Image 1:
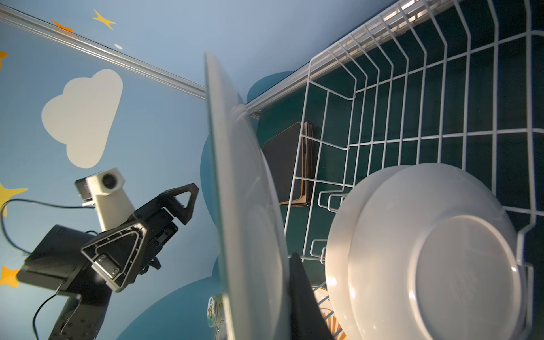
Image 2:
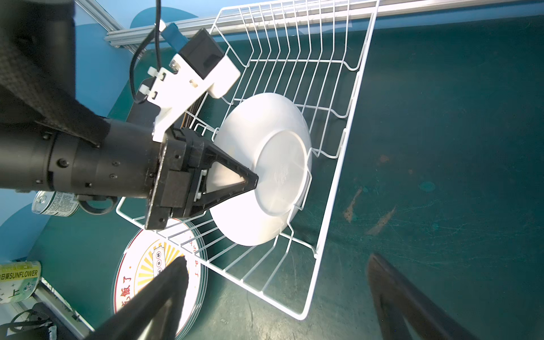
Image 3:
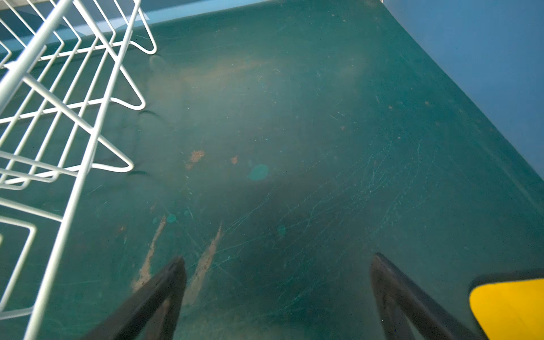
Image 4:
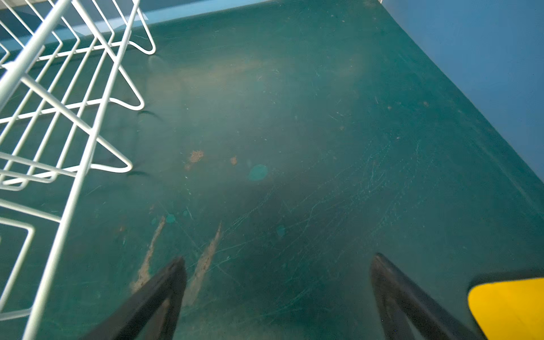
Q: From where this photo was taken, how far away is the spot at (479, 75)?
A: 218 millimeters
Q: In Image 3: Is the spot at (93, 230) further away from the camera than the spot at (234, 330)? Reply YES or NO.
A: YES
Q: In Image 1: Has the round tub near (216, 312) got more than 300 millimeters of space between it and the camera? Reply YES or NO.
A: YES
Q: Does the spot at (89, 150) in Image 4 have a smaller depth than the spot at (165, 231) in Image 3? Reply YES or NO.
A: YES
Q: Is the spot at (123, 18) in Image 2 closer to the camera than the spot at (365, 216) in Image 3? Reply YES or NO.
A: NO
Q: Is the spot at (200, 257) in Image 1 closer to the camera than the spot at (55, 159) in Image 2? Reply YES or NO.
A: NO
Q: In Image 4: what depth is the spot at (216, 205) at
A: 171 millimeters
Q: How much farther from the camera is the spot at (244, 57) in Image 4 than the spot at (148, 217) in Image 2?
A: 105 millimeters
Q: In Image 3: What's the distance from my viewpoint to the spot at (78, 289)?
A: 148 millimeters
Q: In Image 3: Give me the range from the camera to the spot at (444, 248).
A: 144 millimeters
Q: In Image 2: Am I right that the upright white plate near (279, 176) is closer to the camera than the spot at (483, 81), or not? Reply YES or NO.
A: YES
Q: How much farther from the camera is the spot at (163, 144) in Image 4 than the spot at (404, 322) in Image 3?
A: 129 millimeters
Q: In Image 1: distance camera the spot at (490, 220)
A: 176 millimeters
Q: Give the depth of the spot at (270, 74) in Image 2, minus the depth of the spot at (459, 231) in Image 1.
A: 283 millimeters
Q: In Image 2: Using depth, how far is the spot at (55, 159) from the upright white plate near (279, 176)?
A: 201 millimeters
